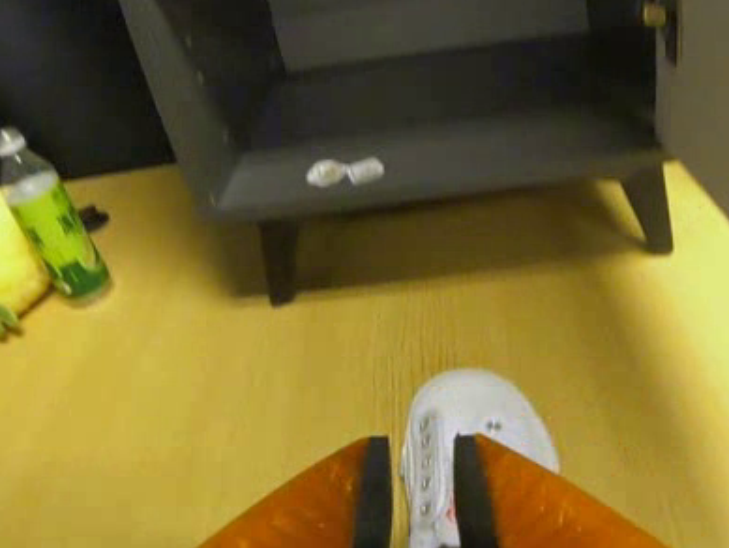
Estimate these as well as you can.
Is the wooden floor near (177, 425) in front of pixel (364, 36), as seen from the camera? Yes
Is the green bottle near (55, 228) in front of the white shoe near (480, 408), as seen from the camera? No
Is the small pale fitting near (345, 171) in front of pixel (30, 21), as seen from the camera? Yes
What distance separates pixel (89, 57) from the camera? Around 0.699 metres
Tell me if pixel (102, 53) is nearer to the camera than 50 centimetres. No
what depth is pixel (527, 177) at Around 0.417 metres
